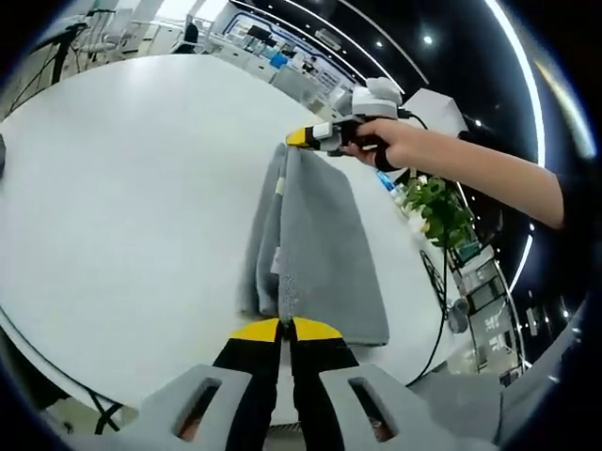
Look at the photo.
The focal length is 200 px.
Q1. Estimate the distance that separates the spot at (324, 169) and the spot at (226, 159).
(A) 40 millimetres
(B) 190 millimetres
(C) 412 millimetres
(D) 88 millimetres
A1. B

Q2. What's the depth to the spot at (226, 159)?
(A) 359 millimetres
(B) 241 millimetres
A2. B

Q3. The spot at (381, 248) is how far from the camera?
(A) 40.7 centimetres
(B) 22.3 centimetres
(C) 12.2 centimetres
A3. A

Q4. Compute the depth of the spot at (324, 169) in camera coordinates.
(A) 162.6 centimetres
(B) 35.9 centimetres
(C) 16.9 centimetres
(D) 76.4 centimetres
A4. B

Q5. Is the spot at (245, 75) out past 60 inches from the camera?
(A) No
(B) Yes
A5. A

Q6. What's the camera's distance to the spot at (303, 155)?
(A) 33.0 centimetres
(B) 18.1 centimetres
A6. A

